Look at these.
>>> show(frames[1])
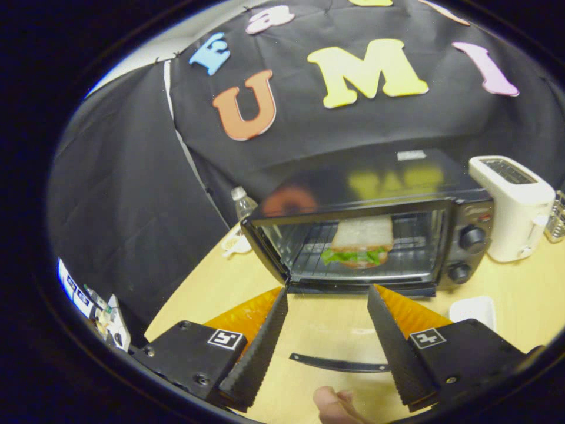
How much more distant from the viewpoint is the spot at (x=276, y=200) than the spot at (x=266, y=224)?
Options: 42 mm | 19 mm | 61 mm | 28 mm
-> 42 mm
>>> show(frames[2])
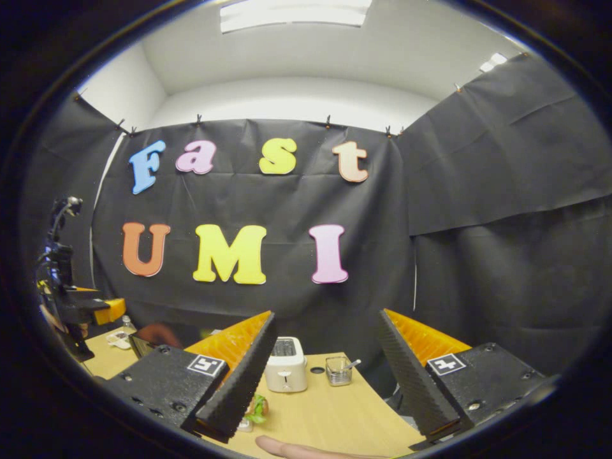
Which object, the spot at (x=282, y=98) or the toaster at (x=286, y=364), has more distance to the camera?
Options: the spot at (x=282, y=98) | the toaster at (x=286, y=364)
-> the spot at (x=282, y=98)
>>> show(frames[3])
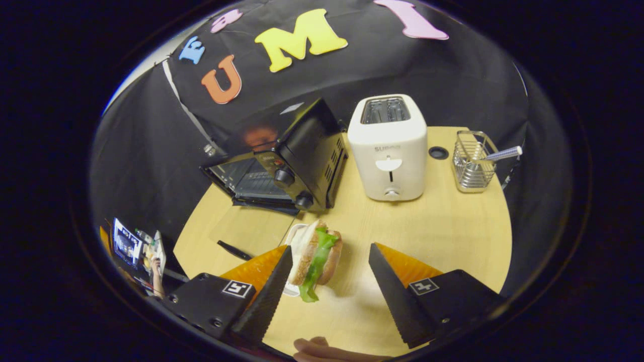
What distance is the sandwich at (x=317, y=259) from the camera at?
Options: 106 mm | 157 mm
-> 157 mm
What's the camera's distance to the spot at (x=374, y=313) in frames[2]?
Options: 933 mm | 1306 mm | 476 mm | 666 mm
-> 933 mm
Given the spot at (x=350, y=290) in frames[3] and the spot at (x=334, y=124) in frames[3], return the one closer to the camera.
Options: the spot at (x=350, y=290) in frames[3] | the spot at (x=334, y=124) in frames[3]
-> the spot at (x=350, y=290) in frames[3]
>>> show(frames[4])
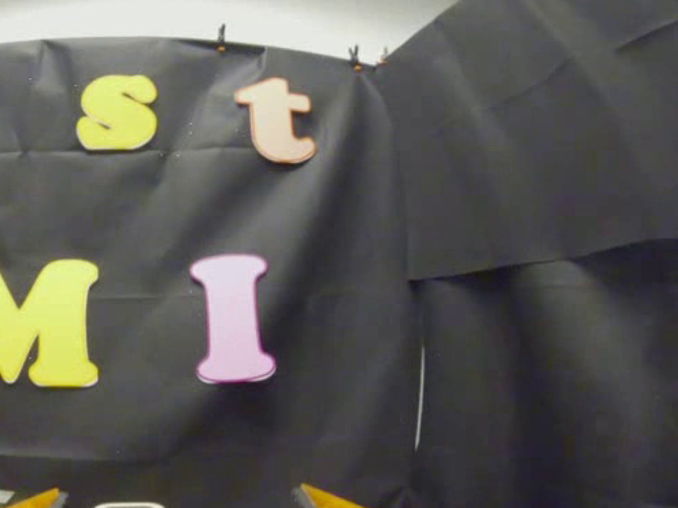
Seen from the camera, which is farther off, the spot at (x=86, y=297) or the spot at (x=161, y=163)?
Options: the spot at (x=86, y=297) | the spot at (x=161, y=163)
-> the spot at (x=161, y=163)
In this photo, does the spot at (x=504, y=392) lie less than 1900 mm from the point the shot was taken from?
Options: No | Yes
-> Yes
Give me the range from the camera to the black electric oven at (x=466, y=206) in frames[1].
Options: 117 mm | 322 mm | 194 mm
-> 117 mm
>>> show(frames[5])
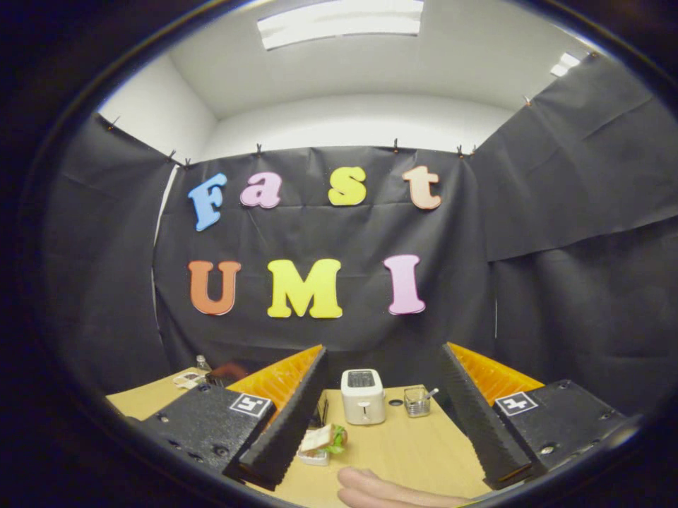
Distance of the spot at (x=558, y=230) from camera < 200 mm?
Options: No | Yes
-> No
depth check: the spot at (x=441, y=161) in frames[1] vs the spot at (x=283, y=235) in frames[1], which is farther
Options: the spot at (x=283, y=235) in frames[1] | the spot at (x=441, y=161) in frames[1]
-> the spot at (x=283, y=235) in frames[1]
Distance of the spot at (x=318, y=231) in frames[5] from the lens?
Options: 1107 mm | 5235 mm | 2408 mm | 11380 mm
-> 1107 mm
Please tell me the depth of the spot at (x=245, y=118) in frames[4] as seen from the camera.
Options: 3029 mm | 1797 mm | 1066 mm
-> 1066 mm
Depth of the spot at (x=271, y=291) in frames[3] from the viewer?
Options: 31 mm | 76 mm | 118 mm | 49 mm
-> 76 mm
